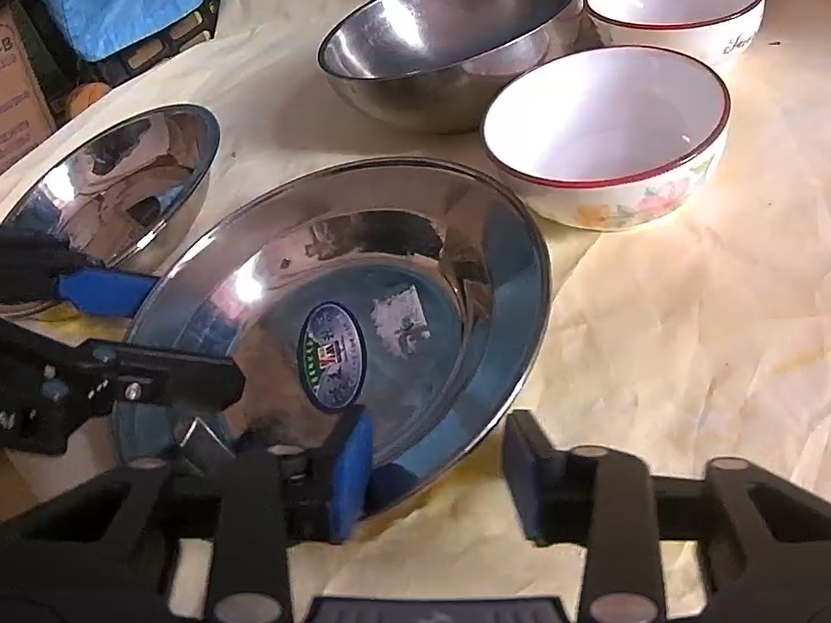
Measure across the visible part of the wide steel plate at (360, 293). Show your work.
Physical span ≈ 10.9 cm
Opposite edges: (234, 438), (502, 192)
Span in the image = √((502 - 234)² + (438 - 192)²) = 364 px
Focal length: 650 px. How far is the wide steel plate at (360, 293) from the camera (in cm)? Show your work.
Distance from the camera = focal length · physical span / span in the image = 650 · 10.9 / 364 = 19.5 cm
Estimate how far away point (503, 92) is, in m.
0.250
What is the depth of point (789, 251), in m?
0.187
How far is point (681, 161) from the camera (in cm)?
18.3
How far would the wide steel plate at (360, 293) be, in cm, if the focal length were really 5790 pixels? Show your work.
Distance from the camera = focal length · physical span / span in the image = 5790 · 10.9 / 364 = 173.4 cm
